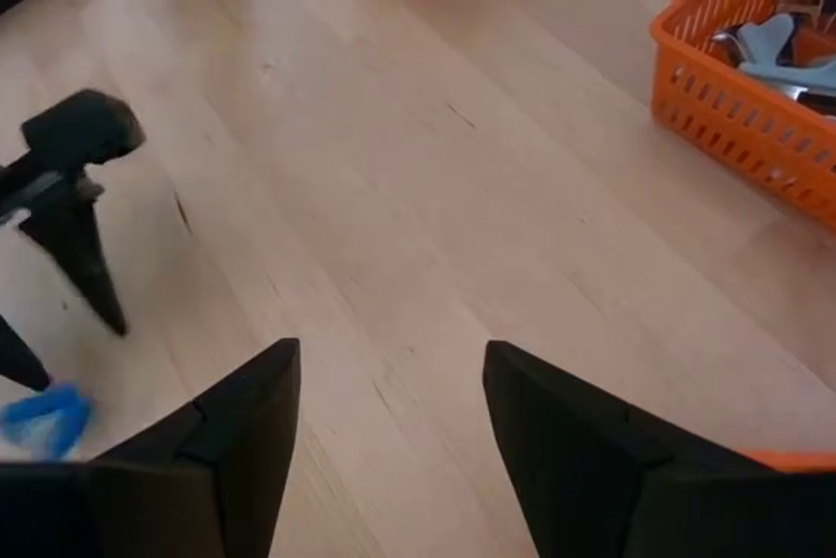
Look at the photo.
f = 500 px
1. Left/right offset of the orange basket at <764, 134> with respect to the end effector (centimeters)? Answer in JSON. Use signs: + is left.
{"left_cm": -16.4}
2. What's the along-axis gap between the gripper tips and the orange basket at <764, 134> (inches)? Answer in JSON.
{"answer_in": 4.8}
